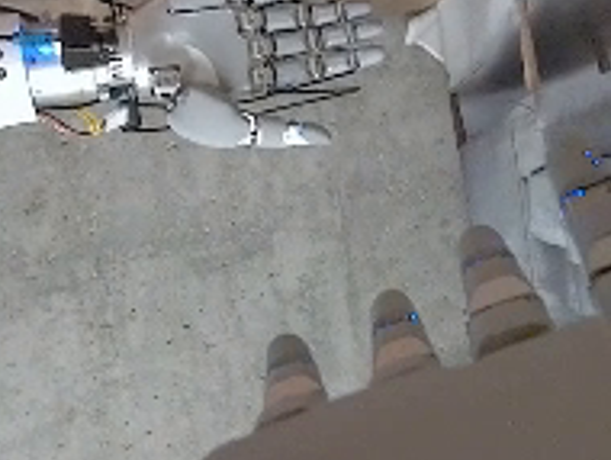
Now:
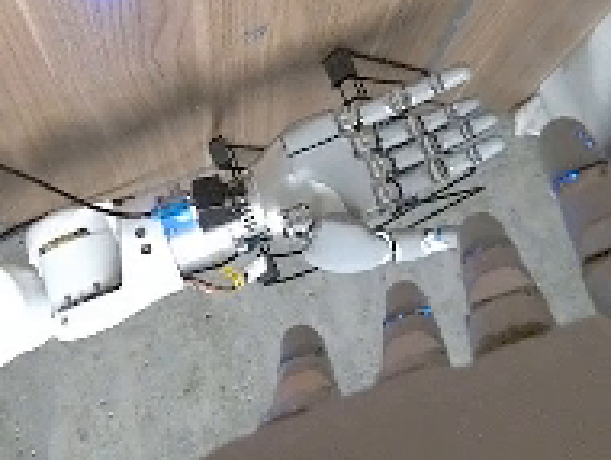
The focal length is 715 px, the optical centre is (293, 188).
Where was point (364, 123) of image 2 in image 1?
[254, 0]
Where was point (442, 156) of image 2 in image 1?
[323, 52]
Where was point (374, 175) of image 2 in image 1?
[253, 55]
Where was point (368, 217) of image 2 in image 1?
[237, 94]
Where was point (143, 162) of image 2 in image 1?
out of view
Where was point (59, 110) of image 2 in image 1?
out of view
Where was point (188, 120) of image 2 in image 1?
out of view
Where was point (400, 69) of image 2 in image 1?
out of view
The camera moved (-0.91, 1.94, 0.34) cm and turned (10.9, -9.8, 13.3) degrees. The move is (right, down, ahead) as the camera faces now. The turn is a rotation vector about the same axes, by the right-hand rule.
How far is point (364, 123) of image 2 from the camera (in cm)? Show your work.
Same point in image 1: (254, 0)
Lens distortion: small, but non-square pixels can throw off triangulation
Depth ≈ 56.0 cm
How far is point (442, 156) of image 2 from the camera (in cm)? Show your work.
Same point in image 1: (323, 52)
Lens distortion: small, but non-square pixels can throw off triangulation
Depth ≈ 58.4 cm
